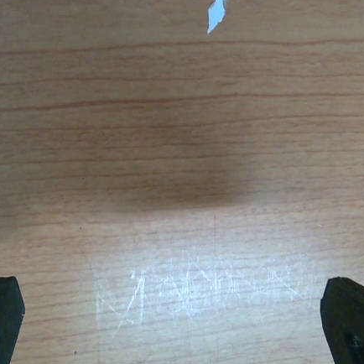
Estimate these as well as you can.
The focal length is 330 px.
The camera sees the spot at pixel (24, 55) at a depth of 0.102 meters.
Comparing the spot at pixel (326, 147) and the spot at pixel (59, 2), the smaller distance from the camera belongs to the spot at pixel (59, 2).
A string stretched from the spot at pixel (326, 147) to the bench seen at (156, 102) would measure 0.068 meters.
The segment joining the spot at pixel (24, 55) and the spot at pixel (128, 121) has a length of 0.039 meters.
The picture puts the bench seen at (156, 102) at a depth of 0.113 meters.
The range from the camera to the spot at pixel (139, 208) is 0.120 meters.
